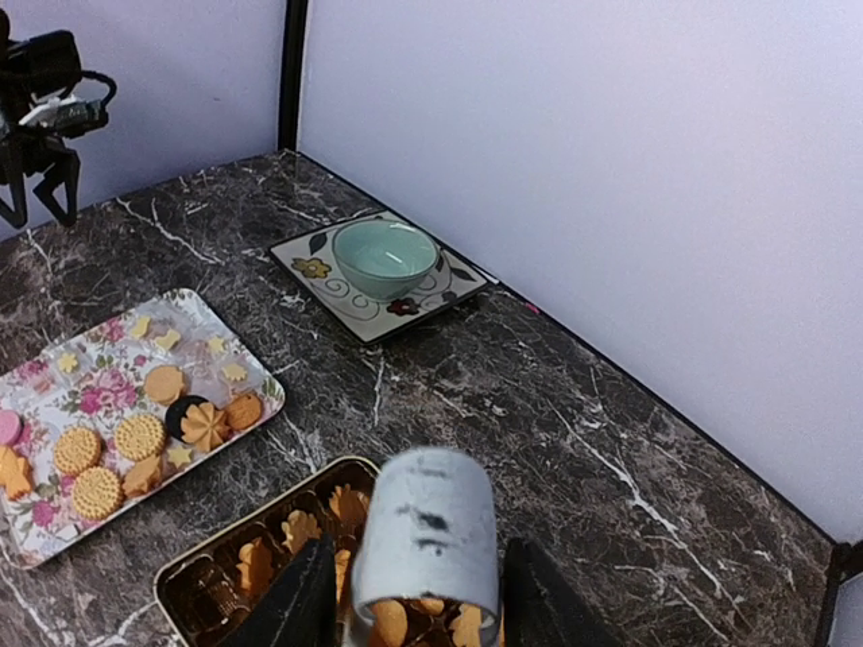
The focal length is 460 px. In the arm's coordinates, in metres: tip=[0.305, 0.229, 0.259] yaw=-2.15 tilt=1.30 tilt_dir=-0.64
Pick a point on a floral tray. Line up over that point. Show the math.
Floral tray: at (103, 391)
Spot straight below the gripper: (420, 559)
Gap right in the picture ≈ -0.260 m
Gap up in the picture ≈ 0.202 m
Picture right, in the arm's axes = (cos(yaw), sin(yaw)) = (cos(-2.15), sin(-2.15)) = (-0.547, -0.837)
Picture up, in the arm's axes = (-sin(yaw), cos(yaw)) = (0.837, -0.547)
Move = gap right × picture right + gap up × picture up = -0.260 × (-0.547, -0.837) + 0.202 × (0.837, -0.547) = (0.311, 0.107) m
Target = tip + move = (0.305, 0.229) + (0.311, 0.107) = (0.616, 0.336) m
Length of the move = √(0.311² + 0.107²) = 0.329 m
Lined up before the move (within 0.02 m)? 0.329 ≥ 0.02, so no
